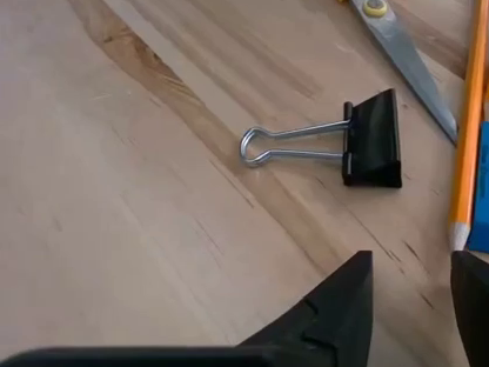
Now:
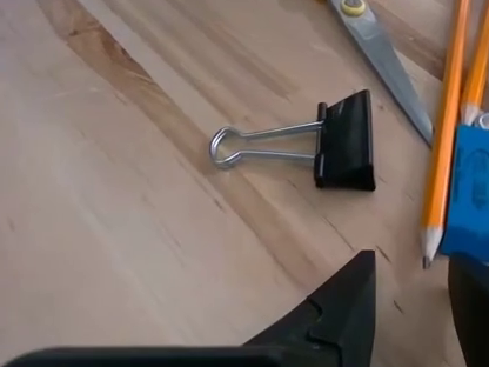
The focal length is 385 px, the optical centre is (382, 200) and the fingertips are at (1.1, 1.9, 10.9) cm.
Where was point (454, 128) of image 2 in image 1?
[478, 126]
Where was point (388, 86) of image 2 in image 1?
[411, 85]
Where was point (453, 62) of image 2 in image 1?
[475, 61]
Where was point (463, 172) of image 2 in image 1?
out of view
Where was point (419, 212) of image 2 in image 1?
[446, 208]
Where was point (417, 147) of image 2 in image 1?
[442, 144]
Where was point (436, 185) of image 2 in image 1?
[462, 182]
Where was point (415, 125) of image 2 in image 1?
[439, 123]
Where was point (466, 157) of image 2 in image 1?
out of view
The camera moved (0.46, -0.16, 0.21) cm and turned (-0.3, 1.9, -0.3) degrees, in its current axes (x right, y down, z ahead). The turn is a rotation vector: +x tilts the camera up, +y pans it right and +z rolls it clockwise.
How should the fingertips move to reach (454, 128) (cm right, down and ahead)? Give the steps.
Match in image 1: (478, 126)
Lens distortion: small
With the camera's turn undone = (478, 126) rotated by (0.3, -1.9, 0.3) degrees = (465, 125)
Disparity in x = 465 - 454 = 11 px
Pixels from centre = 465 - 382 = 83 px
Depth = (focal length · move right - pixels from centre · move ahead) / disparity = (385 · 0.46 - 83 · 0.21) / 11 = (177.1 - 17.43) / 11 = 159.67 / 11 = 14.5 cm
Right of the camera = (x - centre x) · depth / focal length = (454 - 382) · 14.5 / 385 = 2.7 cm
Down from the camera = (y - centre y) · depth / focal length = (128 - 200) · 14.5 / 385 = -2.7 cm
Offset = (right, down, depth) - fingertips = (2.7, -2.7, 14.5) - (1.1, 1.9, 10.9) = (1.6, -4.6, 3.6) cm
Between the fingers? no
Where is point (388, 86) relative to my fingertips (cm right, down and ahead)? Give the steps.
Match in image 1: (411, 85)
Lens distortion: small
With the camera's turn undone = (411, 85) rotated by (0.3, -1.9, 0.3) degrees = (399, 83)
Disparity in x = 399 - 388 = 11 px
Pixels from centre = 399 - 382 = 17 px
Depth = (focal length · move right - pixels from centre · move ahead) / disparity = (385 · 0.46 - 17 · 0.21) / 11 = (177.1 - 3.57) / 11 = 173.53 / 11 = 15.8 cm
Right of the camera = (x - centre x) · depth / focal length = (388 - 382) · 15.8 / 385 = 0.2 cm
Down from the camera = (y - centre y) · depth / focal length = (86 - 200) · 15.8 / 385 = -4.7 cm
Offset = (right, down, depth) - fingertips = (0.2, -4.7, 15.8) - (1.1, 1.9, 10.9) = (-0.9, -6.6, 4.9) cm
Between the fingers? no
